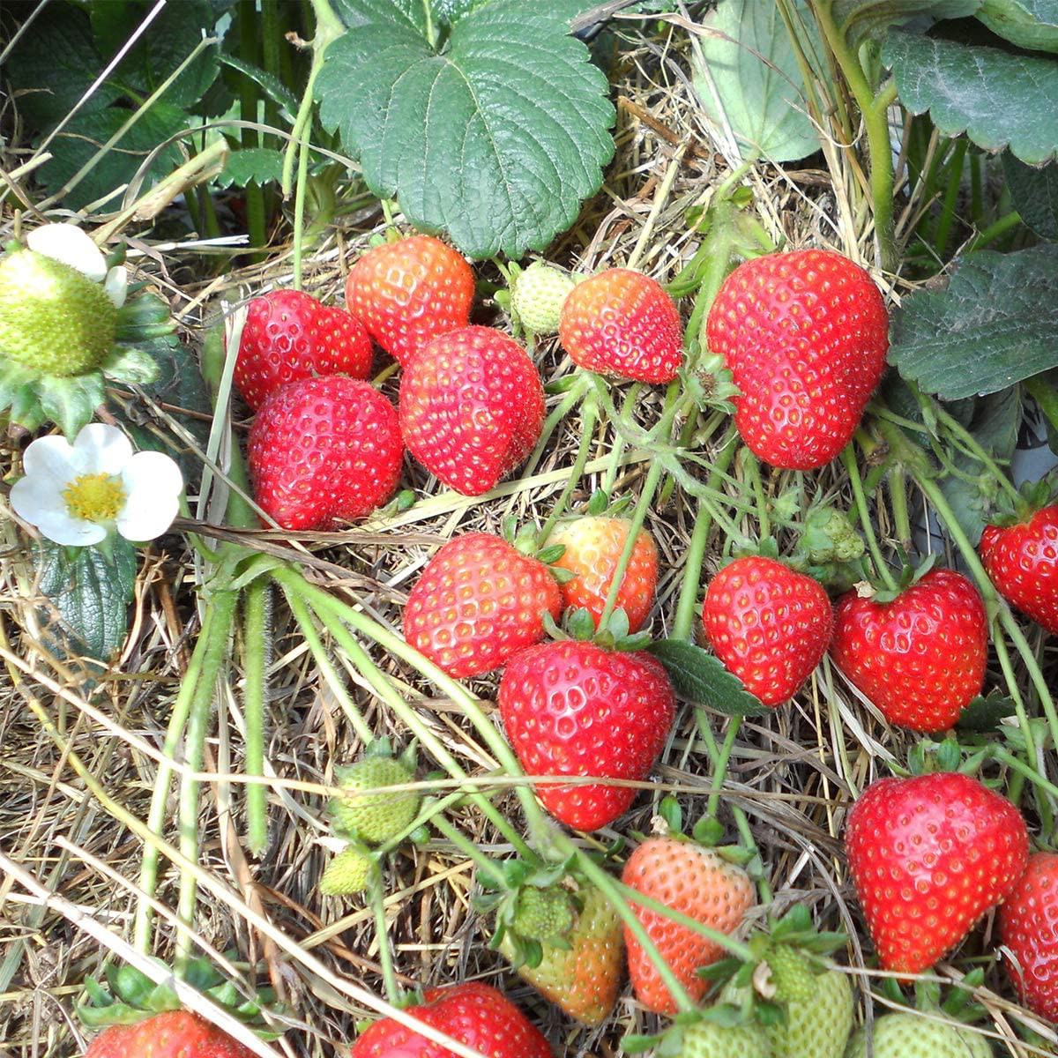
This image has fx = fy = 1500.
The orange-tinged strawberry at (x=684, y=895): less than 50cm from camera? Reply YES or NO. YES
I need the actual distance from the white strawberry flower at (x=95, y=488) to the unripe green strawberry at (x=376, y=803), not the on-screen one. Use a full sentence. The Euclidean distance from the white strawberry flower at (x=95, y=488) to the unripe green strawberry at (x=376, y=803) measures 8.0cm.
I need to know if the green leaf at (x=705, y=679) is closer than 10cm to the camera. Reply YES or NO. NO
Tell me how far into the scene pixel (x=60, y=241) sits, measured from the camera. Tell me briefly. From the viewpoint of this photo, pixel (x=60, y=241) is 28.0cm away.
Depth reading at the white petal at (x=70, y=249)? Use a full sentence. The white petal at (x=70, y=249) lies at roughly 28.0cm from the camera.
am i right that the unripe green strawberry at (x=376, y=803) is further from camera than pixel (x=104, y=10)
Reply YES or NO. NO
